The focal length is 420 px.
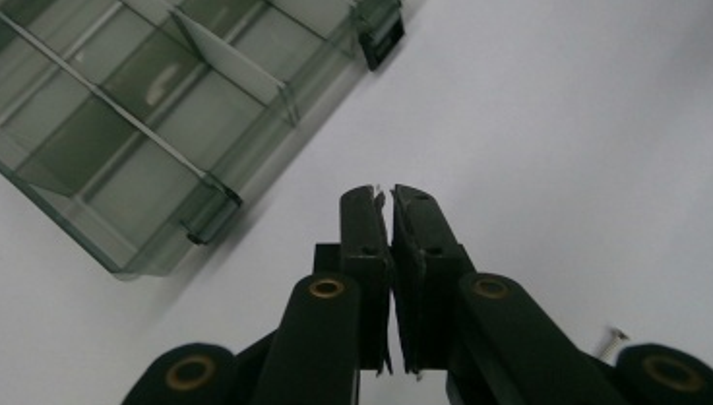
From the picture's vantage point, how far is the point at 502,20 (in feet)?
0.73

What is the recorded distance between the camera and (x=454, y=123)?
0.21m

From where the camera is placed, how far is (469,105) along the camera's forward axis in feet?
0.70

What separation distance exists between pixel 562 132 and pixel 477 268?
8.1 centimetres

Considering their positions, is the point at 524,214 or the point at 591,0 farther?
the point at 591,0

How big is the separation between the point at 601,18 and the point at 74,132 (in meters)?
0.26

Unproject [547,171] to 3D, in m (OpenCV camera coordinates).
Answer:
(0.092, -0.015, 0.205)

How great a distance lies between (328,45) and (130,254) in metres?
0.13

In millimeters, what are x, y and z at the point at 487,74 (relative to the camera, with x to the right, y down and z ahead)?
(67, -65, 216)

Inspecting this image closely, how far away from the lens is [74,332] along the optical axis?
186 mm

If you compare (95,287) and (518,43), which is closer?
(95,287)

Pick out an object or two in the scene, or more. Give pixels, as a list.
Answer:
- thin metal pin (376, 192)

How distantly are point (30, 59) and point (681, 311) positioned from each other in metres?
0.34

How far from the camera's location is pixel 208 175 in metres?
0.16

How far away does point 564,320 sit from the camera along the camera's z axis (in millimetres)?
189

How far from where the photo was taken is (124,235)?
0.20 metres

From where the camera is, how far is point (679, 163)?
20.6 cm
